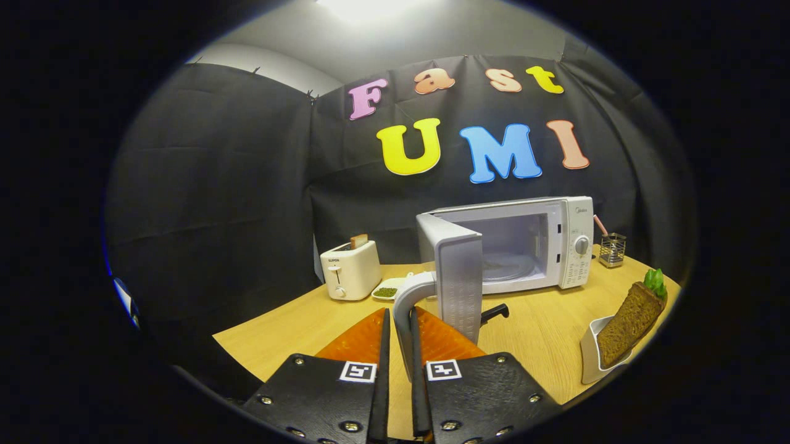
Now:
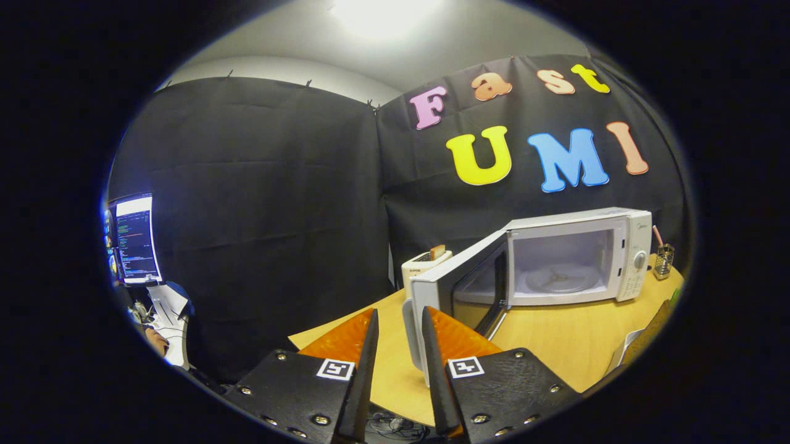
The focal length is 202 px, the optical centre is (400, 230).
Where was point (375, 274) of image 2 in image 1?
[300, 267]
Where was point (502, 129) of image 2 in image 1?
[435, 121]
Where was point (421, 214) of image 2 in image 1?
[345, 205]
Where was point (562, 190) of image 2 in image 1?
[491, 181]
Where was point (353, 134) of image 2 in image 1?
[286, 122]
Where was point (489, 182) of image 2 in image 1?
[416, 172]
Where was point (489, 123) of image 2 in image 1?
[423, 115]
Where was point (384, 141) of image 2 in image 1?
[315, 131]
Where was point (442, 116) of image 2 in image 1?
[377, 107]
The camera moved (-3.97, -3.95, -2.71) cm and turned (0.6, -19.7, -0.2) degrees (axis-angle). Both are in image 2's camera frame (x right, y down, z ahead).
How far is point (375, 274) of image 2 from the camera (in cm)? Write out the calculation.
Match in image 1: (300, 267)
Lens distortion: too large to triangulate
Depth ≈ 107.4 cm
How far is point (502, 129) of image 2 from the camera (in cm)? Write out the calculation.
Match in image 1: (435, 121)
Lens distortion: too large to triangulate
Depth ≈ 73.9 cm
